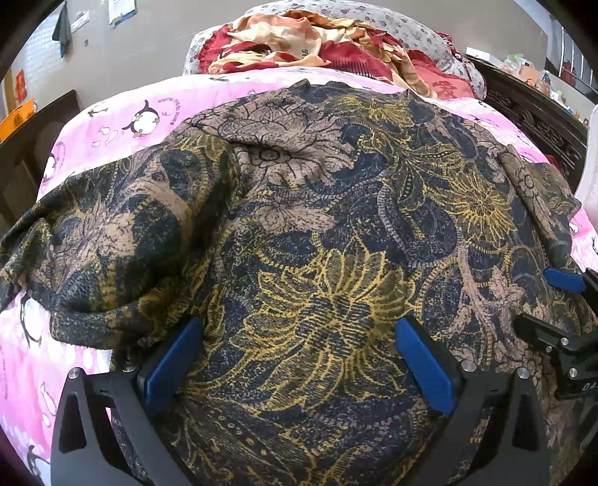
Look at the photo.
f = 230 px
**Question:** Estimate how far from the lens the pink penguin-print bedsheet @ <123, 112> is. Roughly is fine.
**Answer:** I'd say 175 mm.

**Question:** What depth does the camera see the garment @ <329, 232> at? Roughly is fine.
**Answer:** It's roughly 126 mm from the lens.

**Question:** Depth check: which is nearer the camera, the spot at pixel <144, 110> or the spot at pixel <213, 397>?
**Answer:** The spot at pixel <213, 397> is the nearer one.

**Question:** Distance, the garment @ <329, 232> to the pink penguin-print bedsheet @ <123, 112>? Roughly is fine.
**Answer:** Estimated: 275 mm.

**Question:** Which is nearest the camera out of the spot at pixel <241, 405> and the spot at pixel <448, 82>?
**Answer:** The spot at pixel <241, 405> is closer to the camera.

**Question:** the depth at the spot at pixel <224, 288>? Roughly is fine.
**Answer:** Somewhere near 111 mm.

